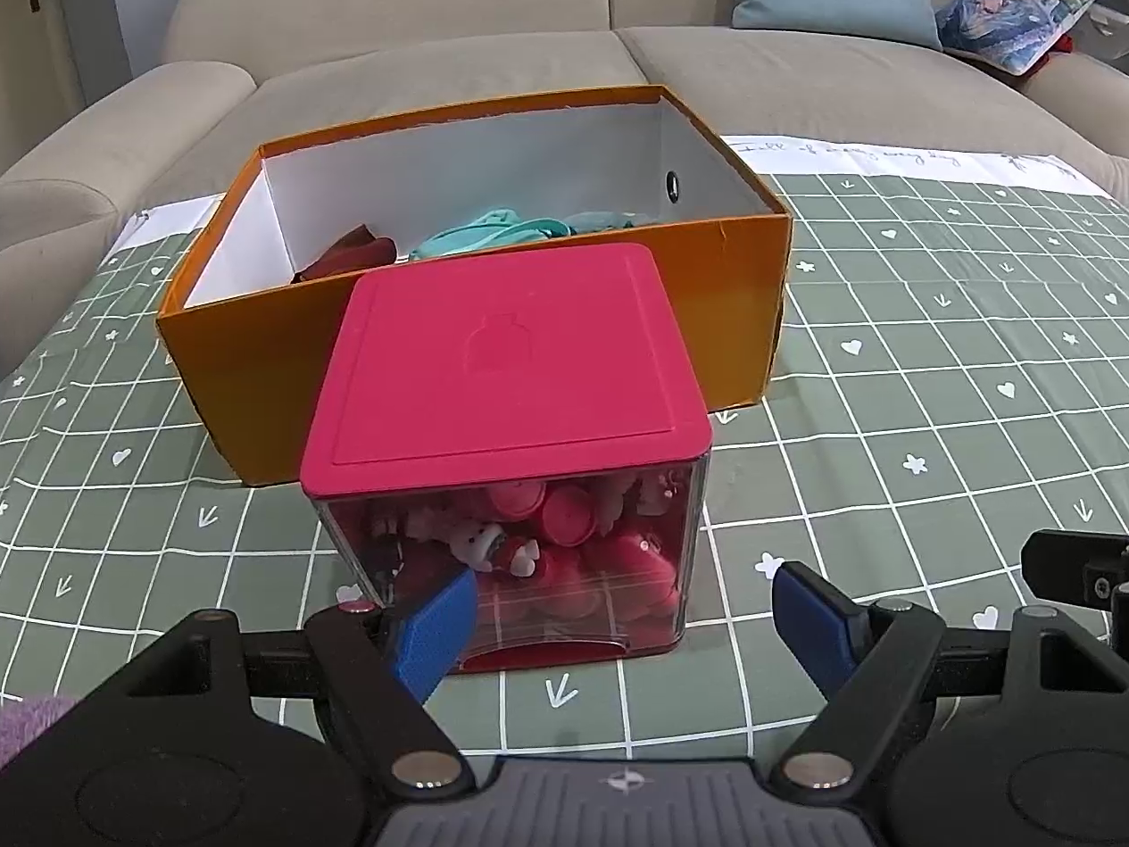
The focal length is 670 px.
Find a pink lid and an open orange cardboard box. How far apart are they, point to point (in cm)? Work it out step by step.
Pink lid: pixel (508, 357), depth ≈ 20.3 cm
Open orange cardboard box: pixel (713, 286), depth ≈ 29.1 cm
Gap in the image plane ≈ 8.5 cm
Depth gap = 29.1 - 20.3 = 8.8 cm
Total distance = √(gap in the image plane² + depth gap²) = √(8.5² + 8.8²) = 12.2 cm
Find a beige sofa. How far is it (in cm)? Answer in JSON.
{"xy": [535, 53], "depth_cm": 90.3}
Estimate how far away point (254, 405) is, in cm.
27.5
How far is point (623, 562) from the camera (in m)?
0.215
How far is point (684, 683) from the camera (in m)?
0.241
